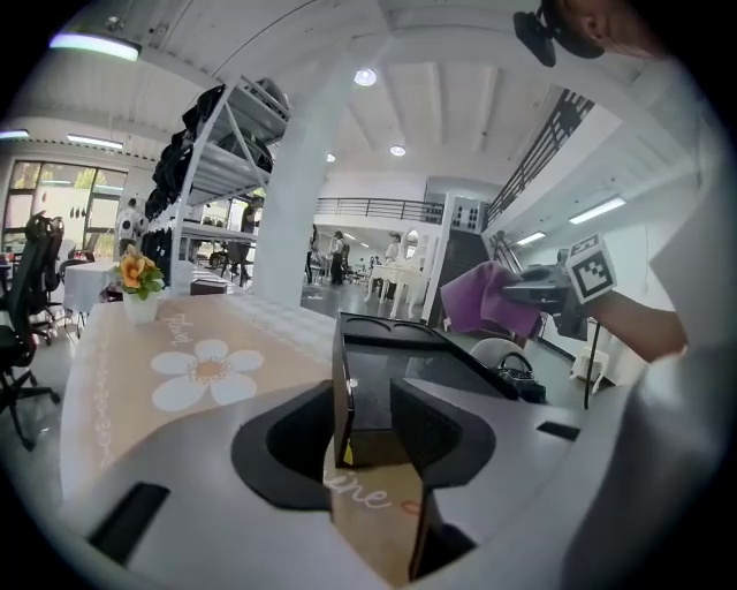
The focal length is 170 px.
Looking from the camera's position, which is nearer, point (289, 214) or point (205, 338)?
point (205, 338)

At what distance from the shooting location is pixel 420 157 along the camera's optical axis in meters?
4.09

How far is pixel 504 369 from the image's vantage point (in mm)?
500

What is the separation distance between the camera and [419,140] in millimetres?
3864

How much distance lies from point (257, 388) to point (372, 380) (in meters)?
0.15

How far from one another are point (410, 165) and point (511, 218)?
123.97 inches

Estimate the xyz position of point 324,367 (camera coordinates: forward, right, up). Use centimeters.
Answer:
(28.4, -6.9, -12.3)

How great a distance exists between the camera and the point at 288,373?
24.3 centimetres

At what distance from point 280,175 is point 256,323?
2.976 feet

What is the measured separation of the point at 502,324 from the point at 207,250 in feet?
19.07

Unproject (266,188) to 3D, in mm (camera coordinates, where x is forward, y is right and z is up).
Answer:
(867, -586, 645)

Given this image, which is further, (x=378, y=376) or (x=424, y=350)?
(x=424, y=350)

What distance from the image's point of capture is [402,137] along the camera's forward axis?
12.946 ft

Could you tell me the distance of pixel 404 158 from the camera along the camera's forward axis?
4.25 metres

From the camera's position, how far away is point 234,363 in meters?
0.23

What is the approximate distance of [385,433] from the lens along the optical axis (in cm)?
11.4

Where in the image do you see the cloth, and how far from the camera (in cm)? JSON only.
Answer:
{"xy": [484, 299], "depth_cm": 29.7}

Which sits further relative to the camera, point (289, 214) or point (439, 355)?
point (289, 214)
